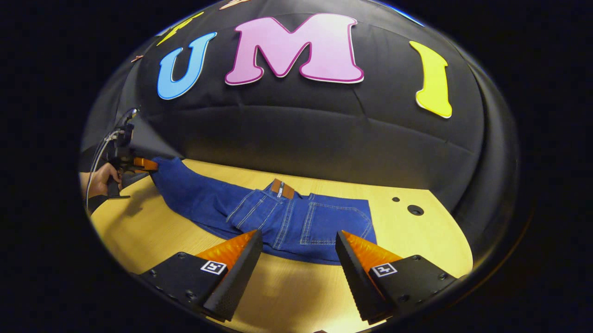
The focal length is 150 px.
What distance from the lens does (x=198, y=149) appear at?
54.1cm

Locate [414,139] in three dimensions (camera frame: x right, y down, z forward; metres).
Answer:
(0.350, -0.104, 0.334)

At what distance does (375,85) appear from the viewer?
283 millimetres

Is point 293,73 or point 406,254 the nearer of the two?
point 406,254

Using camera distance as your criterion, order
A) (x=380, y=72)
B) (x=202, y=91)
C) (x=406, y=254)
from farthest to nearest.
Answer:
(x=202, y=91), (x=380, y=72), (x=406, y=254)

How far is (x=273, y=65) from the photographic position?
0.968 ft

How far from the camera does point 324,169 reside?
47.6 cm

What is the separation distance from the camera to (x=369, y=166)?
428 millimetres

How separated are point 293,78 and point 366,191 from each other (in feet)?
1.398

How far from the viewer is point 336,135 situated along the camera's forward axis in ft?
1.293

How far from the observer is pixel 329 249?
21.6cm

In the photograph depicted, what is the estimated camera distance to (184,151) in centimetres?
57.1

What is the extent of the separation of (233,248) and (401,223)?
36.3 cm

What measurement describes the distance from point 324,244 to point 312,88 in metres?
0.397

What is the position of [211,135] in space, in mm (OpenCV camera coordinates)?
(-322, -147, 479)

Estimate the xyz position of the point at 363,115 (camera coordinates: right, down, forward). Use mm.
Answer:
(174, -164, 341)

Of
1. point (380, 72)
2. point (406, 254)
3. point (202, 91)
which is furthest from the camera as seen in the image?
point (202, 91)

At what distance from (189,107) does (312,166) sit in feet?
1.755

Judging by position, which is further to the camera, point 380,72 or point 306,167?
point 306,167

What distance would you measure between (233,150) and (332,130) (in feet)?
1.169

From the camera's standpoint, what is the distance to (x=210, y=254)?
3.23 inches

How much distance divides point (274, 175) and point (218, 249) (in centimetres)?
42.4

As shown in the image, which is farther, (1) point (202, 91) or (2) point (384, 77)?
(1) point (202, 91)
